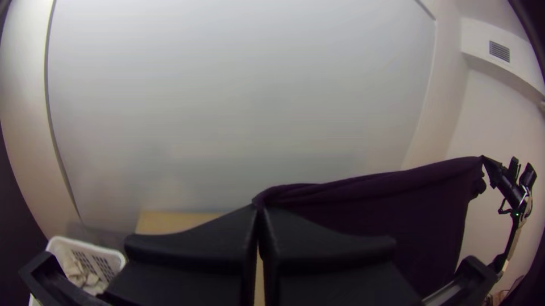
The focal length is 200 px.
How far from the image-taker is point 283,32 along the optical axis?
51.3 cm

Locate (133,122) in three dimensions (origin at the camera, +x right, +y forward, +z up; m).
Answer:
(-0.408, 0.541, 0.112)

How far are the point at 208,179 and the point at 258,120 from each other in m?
0.28

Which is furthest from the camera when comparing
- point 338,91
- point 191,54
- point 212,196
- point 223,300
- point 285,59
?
point 212,196

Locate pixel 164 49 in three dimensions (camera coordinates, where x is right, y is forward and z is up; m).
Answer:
(-0.274, 0.459, 0.314)

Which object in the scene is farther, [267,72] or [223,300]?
[267,72]

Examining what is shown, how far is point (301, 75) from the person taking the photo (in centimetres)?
59.3

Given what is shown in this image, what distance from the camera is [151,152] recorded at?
1.969 feet

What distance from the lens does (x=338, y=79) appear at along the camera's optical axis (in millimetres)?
624

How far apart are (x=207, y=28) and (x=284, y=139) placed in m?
0.45

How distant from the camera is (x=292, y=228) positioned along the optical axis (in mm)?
61

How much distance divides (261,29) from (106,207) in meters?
0.92

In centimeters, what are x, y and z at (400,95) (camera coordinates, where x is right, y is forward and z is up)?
(66.8, 71.3, 29.0)

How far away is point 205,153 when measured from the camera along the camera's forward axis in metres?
0.65

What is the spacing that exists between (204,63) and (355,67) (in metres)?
0.53

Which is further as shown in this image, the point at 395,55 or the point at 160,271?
the point at 395,55

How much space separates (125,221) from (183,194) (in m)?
0.34

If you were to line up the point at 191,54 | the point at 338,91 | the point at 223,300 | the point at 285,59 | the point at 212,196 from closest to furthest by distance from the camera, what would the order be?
the point at 223,300 → the point at 191,54 → the point at 285,59 → the point at 338,91 → the point at 212,196

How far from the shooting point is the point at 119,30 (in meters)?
0.38

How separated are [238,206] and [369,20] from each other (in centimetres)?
92.6

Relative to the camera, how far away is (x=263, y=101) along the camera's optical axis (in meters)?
0.61

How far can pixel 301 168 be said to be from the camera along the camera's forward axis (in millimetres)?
769

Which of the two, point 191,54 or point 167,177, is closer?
point 191,54
